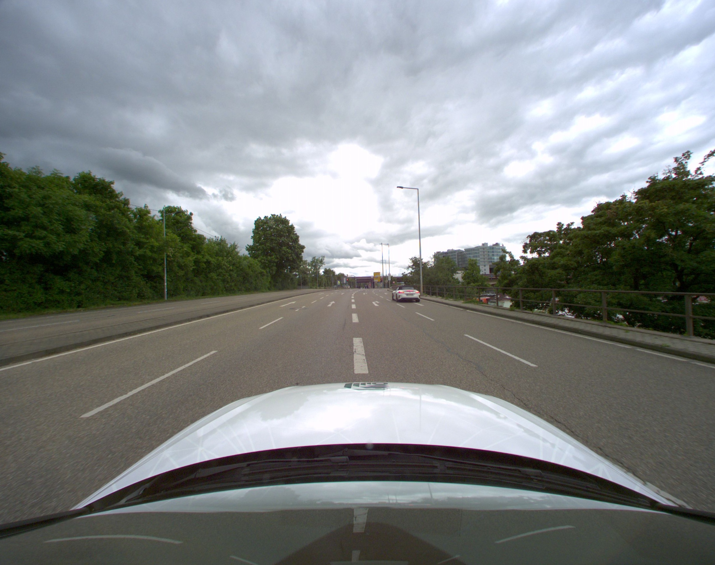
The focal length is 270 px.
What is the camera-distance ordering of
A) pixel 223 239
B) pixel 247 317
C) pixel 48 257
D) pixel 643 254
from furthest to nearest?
pixel 223 239 → pixel 48 257 → pixel 247 317 → pixel 643 254

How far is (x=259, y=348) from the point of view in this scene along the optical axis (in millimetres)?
6288

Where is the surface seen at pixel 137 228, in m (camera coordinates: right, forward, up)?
(-17.82, 21.18, 4.09)

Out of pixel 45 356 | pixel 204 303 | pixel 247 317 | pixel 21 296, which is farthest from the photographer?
pixel 204 303

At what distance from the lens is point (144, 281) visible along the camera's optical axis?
23550 mm

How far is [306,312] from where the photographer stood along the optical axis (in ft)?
47.0

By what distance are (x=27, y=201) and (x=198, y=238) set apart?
1683 centimetres

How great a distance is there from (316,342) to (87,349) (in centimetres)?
532

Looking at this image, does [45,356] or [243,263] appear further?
[243,263]

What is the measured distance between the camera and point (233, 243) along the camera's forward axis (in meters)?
40.3

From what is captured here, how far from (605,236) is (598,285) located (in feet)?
7.16

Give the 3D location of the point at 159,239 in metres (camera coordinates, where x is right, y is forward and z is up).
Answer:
(-16.34, 21.51, 3.32)

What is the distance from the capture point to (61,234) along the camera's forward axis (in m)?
13.9

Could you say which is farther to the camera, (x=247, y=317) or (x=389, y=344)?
(x=247, y=317)

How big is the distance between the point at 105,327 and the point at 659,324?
18869 mm

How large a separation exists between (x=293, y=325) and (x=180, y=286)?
22408 mm

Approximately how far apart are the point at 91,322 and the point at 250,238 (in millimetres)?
49900

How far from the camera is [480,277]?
68597 mm

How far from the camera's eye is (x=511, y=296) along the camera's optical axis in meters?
13.6

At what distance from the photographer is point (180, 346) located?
661 centimetres

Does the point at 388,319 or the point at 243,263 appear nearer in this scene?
the point at 388,319

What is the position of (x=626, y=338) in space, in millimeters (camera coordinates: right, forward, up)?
(6446, 6537, -1377)

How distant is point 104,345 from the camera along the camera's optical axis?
673cm
